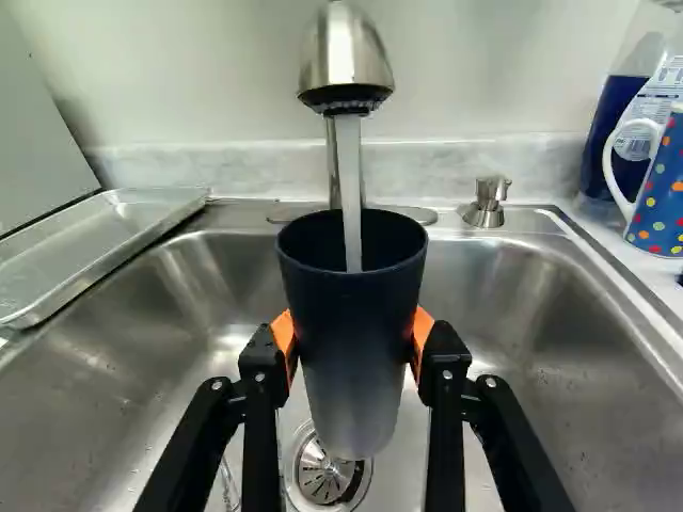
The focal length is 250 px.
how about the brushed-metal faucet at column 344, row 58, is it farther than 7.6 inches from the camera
no

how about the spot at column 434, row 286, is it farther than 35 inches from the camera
no

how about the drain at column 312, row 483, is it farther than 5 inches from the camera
yes

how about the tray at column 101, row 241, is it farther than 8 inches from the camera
yes

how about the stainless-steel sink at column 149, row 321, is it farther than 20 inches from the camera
no

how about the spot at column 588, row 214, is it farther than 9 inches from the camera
yes

